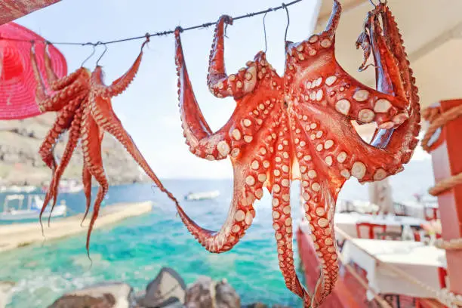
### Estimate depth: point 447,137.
about 1.52 m

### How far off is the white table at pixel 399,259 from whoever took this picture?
about 2.52 m

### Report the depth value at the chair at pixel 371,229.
about 4.06 m

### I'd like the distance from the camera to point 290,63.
about 1.17 m

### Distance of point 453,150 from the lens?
about 1.50 m

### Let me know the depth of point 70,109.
about 1.62 m

